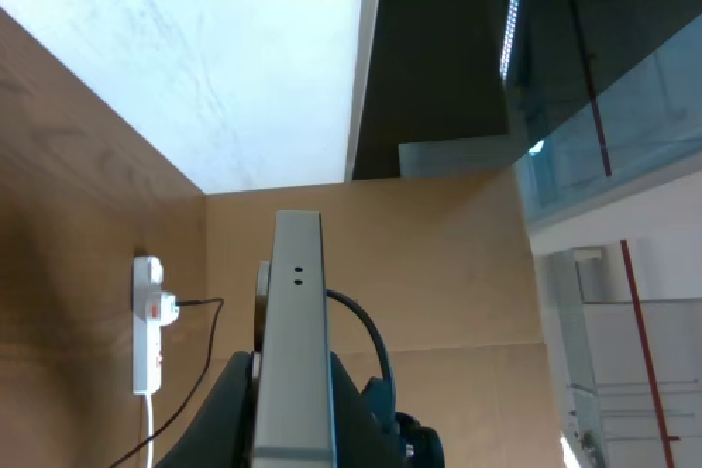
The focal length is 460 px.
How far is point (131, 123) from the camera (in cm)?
73.6
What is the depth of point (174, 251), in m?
0.918
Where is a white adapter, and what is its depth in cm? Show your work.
Location: (154, 310)
Edge pixels: (155, 257), (155, 391)
Span in pixels = 391 - 257 = 134 px
True span: about 20.6 cm
Distance = focal length * true span / span in pixels = 460 * 20.6 / 134 = 70.7 cm
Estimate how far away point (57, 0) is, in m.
0.443
